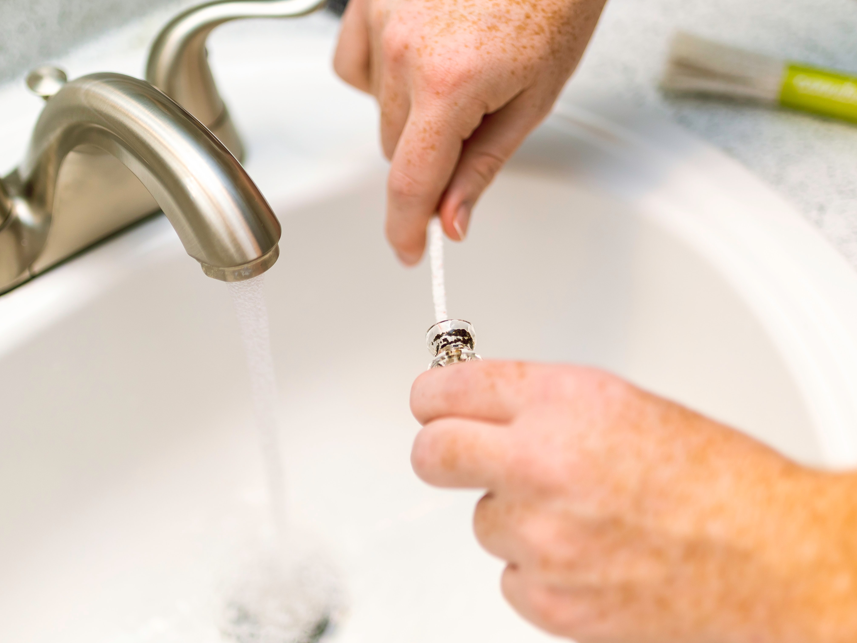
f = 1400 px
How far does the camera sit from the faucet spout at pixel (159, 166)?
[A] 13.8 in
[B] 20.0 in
B

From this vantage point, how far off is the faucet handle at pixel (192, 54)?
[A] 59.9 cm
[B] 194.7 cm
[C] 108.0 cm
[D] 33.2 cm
A

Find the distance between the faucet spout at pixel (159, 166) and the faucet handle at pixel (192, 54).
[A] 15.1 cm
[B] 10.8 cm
B

